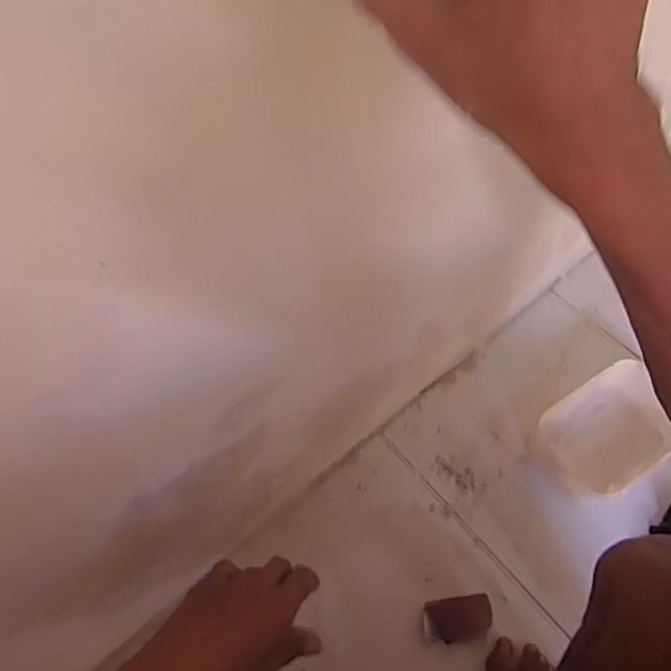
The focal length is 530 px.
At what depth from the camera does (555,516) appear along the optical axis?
750 mm

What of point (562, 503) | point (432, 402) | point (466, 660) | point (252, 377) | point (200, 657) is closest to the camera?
point (200, 657)

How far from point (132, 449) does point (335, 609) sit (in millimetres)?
445

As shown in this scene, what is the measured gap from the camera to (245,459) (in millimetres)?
570

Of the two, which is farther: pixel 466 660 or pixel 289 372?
pixel 466 660

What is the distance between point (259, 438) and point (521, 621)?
442 millimetres

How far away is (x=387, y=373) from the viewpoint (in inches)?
26.43

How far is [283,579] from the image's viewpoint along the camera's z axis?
0.380 metres

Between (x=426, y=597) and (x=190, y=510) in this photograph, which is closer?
(x=190, y=510)

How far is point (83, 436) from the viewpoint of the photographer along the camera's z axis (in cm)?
37.7

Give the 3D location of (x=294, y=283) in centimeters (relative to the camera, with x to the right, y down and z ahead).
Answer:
(-3.1, -3.9, 39.6)

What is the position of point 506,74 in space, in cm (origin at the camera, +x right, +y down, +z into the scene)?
(6.1, -9.3, 18.7)

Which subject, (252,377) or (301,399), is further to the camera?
(301,399)

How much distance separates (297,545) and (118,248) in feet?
1.832

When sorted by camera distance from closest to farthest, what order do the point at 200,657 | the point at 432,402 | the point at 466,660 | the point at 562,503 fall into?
the point at 200,657
the point at 466,660
the point at 562,503
the point at 432,402

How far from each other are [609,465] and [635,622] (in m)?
0.443

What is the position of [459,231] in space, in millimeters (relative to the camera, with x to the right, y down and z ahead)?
(121, -101, 511)

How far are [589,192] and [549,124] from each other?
3.2 centimetres

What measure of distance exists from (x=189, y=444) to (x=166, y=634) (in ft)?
0.542

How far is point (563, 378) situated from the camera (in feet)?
2.775

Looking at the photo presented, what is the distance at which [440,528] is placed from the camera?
761 mm

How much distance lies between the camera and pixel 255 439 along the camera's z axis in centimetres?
55.1

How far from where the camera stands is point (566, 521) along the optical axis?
2.433 feet
